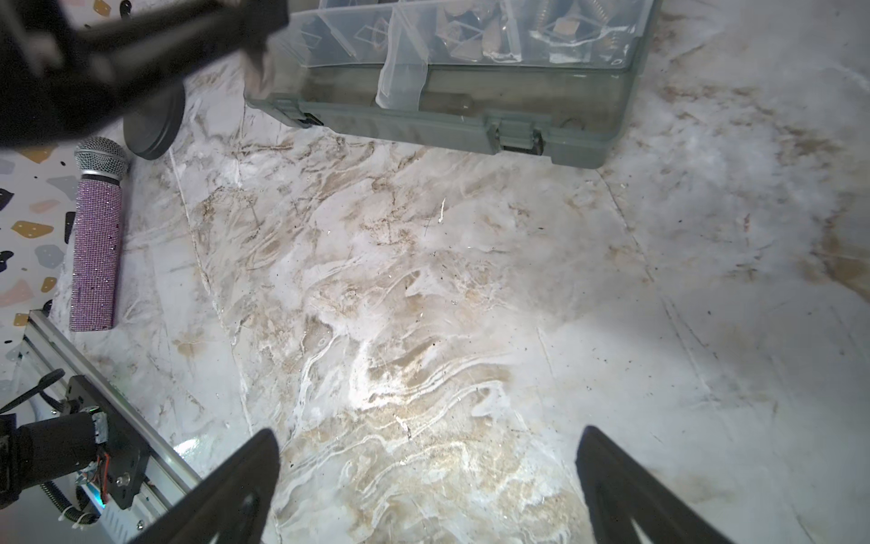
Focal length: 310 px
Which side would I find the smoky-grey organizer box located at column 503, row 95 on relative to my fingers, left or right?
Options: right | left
right
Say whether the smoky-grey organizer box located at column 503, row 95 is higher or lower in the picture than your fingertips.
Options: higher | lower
higher
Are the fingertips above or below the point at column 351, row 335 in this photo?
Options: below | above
below
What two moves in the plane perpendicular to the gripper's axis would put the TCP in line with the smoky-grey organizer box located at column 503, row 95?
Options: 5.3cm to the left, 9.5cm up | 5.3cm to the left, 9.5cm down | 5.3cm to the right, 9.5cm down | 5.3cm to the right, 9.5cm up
5.3cm to the right, 9.5cm up
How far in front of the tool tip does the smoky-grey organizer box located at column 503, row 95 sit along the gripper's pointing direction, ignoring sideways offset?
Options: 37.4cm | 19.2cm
19.2cm
